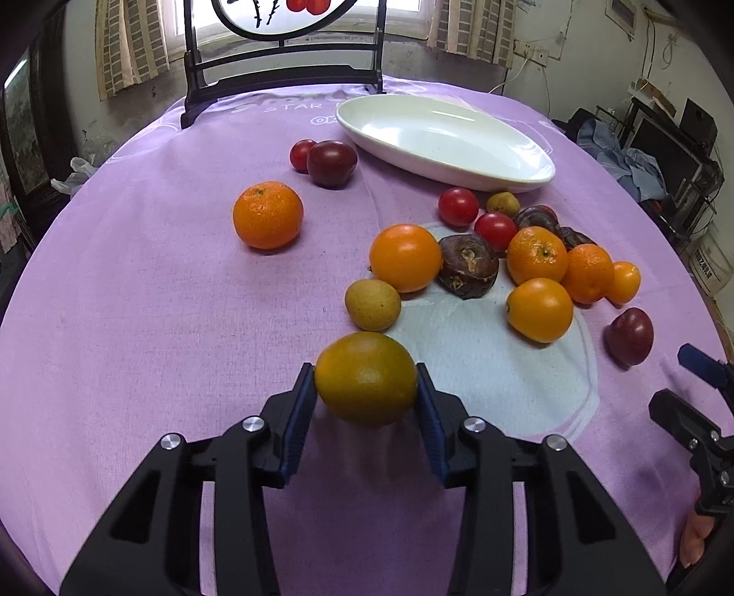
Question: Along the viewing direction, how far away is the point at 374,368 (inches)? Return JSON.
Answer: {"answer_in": 3.7}

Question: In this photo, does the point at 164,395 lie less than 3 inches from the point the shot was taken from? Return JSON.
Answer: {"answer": false}

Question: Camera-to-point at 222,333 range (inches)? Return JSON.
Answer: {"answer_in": 5.4}

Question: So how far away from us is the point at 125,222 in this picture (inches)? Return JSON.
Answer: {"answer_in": 7.3}

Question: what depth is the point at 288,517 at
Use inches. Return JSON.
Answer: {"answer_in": 3.5}

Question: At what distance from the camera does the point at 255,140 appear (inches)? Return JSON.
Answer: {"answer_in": 10.8}

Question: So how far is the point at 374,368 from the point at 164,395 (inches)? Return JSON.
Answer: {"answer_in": 4.4}

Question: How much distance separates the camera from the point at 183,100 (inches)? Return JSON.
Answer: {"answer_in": 16.9}

